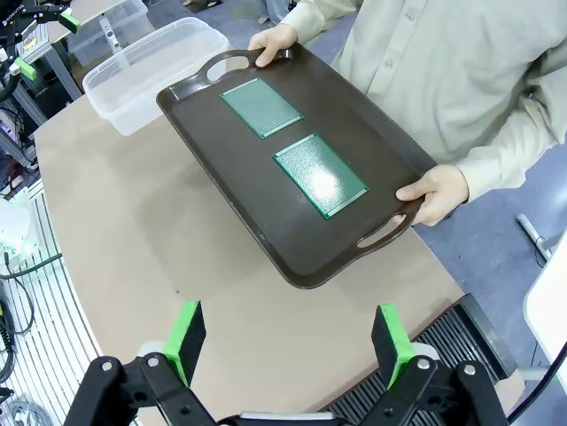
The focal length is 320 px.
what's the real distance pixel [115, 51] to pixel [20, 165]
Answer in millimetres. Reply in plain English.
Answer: Measured in 3D, the distance from pixel [115, 51] to pixel [20, 165] is 990 millimetres.
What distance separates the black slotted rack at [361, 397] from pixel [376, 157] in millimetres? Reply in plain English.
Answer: The 3D distance between the black slotted rack at [361, 397] and pixel [376, 157] comes to 372 millimetres.
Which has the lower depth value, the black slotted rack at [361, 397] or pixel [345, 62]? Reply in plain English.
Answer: The black slotted rack at [361, 397] and pixel [345, 62] differ in depth, and the closer of them is the black slotted rack at [361, 397].
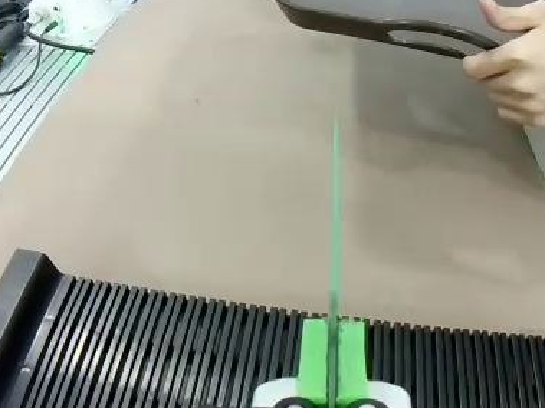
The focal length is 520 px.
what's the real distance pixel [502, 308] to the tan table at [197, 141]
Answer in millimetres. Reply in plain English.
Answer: Measured in 3D, the distance from pixel [502, 308] to the tan table at [197, 141] is 356 millimetres.
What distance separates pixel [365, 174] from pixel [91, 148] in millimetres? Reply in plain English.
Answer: The 3D distance between pixel [365, 174] and pixel [91, 148] comes to 302 millimetres.
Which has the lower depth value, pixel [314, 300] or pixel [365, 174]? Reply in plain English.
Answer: Pixel [314, 300] and pixel [365, 174] differ in depth, and the closer of them is pixel [314, 300].
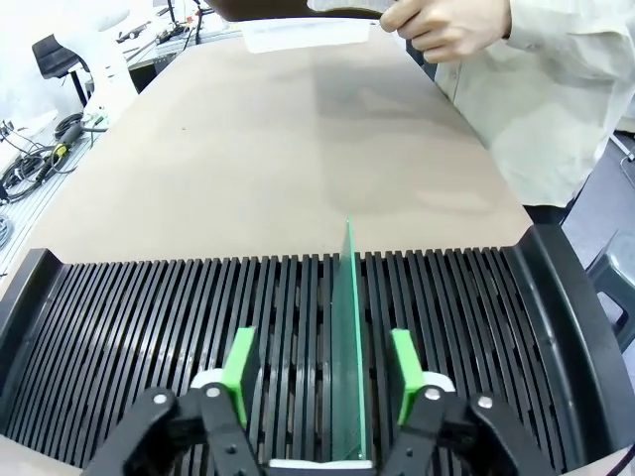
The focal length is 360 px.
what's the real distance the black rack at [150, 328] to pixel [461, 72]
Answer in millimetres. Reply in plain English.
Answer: Measured in 3D, the distance from the black rack at [150, 328] to pixel [461, 72] is 497 millimetres.
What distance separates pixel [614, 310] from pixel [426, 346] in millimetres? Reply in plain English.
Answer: The 3D distance between pixel [614, 310] and pixel [426, 346] comes to 1512 millimetres.
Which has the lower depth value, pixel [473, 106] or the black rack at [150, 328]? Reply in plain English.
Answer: Pixel [473, 106] and the black rack at [150, 328] differ in depth, and the closer of them is the black rack at [150, 328].
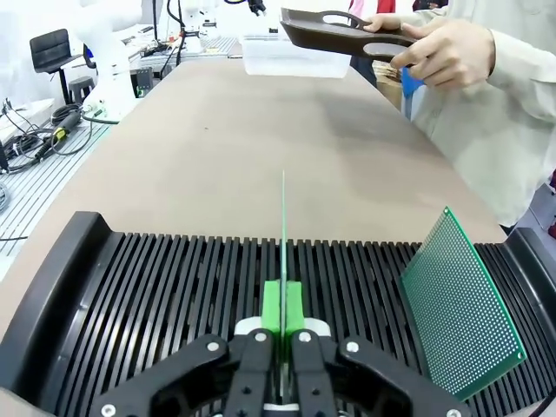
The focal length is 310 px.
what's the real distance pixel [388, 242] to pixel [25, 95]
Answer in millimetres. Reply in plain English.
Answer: Measured in 3D, the distance from pixel [388, 242] to pixel [25, 95] is 3379 millimetres.
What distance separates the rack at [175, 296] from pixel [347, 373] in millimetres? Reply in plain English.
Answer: The 3D distance between the rack at [175, 296] and pixel [347, 373] comes to 168 millimetres.
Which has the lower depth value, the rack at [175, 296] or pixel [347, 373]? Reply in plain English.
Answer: The rack at [175, 296] and pixel [347, 373] differ in depth, and the closer of them is pixel [347, 373].
